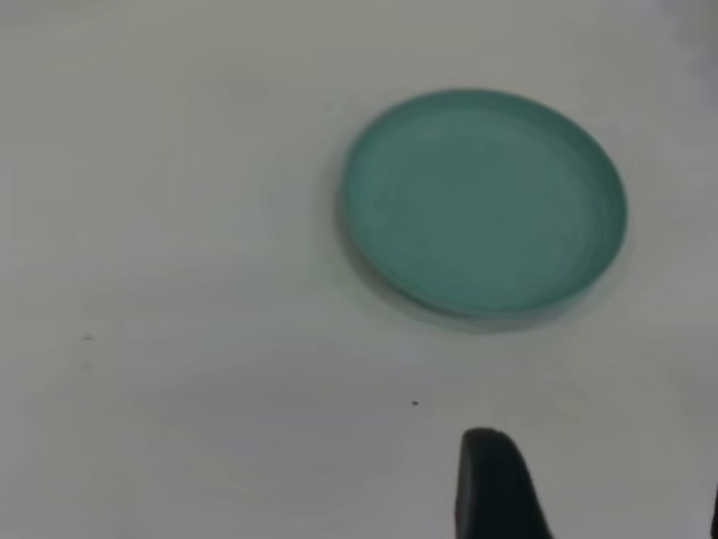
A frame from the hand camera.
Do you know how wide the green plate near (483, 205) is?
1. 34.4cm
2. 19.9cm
2
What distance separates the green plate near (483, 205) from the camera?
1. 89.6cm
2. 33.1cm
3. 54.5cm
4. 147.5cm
3
